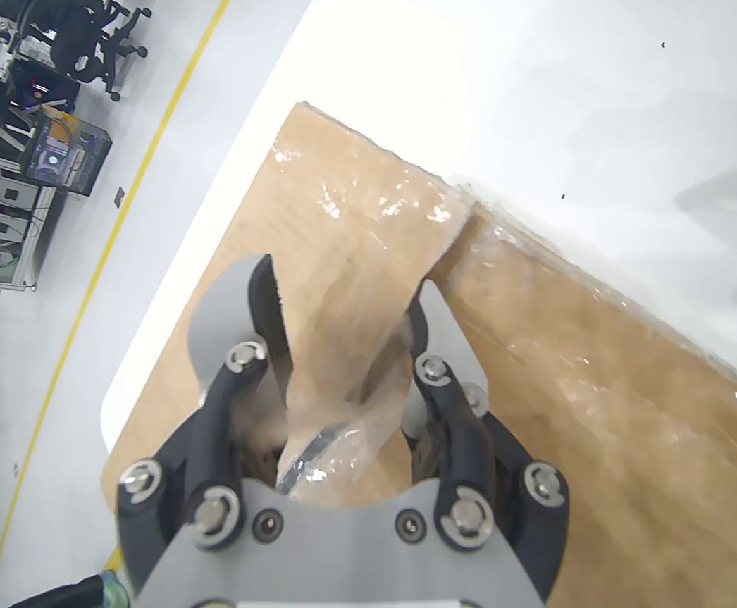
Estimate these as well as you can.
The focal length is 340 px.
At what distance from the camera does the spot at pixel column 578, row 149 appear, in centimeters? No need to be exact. Its depth is about 25 cm.
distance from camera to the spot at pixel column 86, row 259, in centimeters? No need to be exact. Roughly 207 cm from the viewpoint.
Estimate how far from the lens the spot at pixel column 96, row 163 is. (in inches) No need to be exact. It's roughly 82 in from the lens.
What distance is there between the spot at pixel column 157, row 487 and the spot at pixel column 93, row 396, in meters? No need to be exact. About 2.43 m, straight-line.
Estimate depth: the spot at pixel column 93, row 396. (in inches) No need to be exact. Its depth is about 72 in.
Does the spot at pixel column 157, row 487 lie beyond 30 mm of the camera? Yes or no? yes
